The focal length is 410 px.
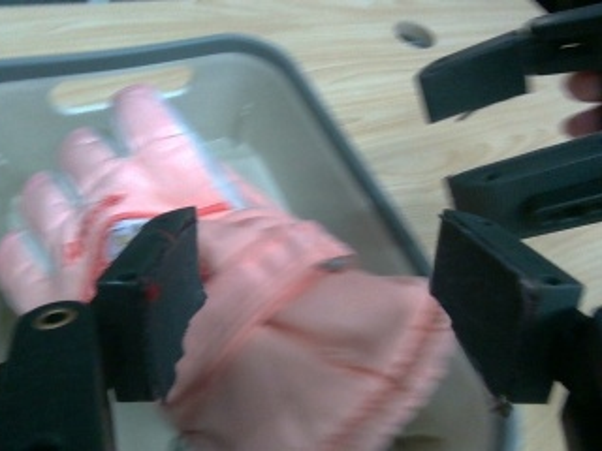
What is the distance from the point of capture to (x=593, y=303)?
13.18 inches

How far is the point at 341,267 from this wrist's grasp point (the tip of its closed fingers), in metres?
0.028

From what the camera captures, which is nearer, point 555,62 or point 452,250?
point 452,250

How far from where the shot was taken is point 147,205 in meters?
0.149

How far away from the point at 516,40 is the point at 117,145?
6.47 inches

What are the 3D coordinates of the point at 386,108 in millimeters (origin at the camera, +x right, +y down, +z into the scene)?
(81, -113, 395)

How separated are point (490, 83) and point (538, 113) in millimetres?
346

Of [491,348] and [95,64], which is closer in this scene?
[491,348]

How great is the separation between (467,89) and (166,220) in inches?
5.38

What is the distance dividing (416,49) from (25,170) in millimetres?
403

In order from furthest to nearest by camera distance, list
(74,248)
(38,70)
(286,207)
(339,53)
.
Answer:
(339,53), (286,207), (38,70), (74,248)

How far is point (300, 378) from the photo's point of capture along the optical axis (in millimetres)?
126

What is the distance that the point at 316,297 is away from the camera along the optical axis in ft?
0.436

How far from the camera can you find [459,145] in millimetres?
393

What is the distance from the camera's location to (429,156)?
375 mm

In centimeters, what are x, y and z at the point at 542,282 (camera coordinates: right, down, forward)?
(4.1, 1.0, 7.2)

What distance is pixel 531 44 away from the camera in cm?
15.5

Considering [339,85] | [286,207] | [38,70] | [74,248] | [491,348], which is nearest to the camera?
[491,348]

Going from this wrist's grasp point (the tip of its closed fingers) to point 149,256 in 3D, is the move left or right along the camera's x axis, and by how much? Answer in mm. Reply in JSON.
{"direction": "left", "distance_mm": 32}

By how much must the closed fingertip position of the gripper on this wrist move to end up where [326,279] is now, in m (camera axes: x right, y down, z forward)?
(0.005, 0.010, 0.023)

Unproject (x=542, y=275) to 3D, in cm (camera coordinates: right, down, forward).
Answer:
(4.2, 0.9, 7.3)

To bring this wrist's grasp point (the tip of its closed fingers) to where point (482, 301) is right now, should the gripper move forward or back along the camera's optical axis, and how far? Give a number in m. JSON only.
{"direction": "back", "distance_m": 0.030}

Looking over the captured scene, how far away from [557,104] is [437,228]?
26.8 centimetres

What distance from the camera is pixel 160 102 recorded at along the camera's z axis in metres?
0.180

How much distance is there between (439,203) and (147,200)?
0.262m

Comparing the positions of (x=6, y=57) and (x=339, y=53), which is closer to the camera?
(x=6, y=57)

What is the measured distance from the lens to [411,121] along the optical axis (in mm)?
394
